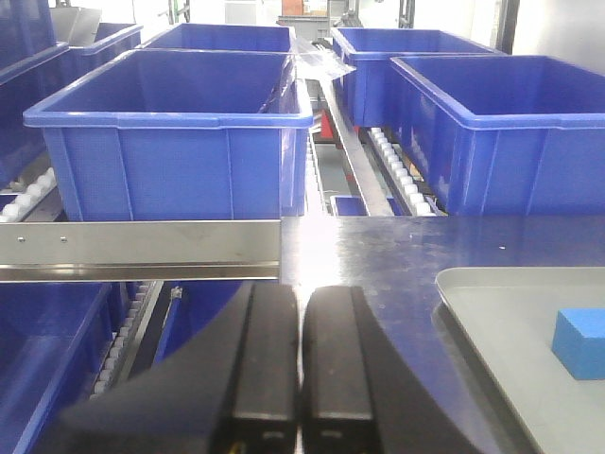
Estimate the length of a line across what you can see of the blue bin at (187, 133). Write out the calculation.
Physical size ~ 32.0 cm
Endpoints: (45, 135), (307, 133)
Size in the image = sqrt((307 - 45)**2 + (135 - 133)**2) = 262 px
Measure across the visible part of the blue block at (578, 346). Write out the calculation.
Physical size ~ 4.7 cm
Endpoints: (578, 308), (578, 378)
Size in the image = 378 - 308 = 70 px
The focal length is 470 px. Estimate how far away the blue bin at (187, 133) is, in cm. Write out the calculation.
Distance = focal length * physical size / size in the image = 470 * 32.0 / 262 = 57.4 cm
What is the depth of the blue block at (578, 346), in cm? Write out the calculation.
Distance = focal length * physical size / size in the image = 470 * 4.7 / 70 = 31.6 cm
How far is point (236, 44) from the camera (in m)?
1.32
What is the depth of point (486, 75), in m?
0.99
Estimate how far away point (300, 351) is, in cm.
9.4
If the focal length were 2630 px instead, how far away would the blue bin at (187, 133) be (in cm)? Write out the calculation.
Distance = focal length * physical size / size in the image = 2630 * 32.0 / 262 = 321.2 cm
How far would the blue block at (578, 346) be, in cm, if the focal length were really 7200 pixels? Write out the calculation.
Distance = focal length * physical size / size in the image = 7200 * 4.7 / 70 = 483.4 cm
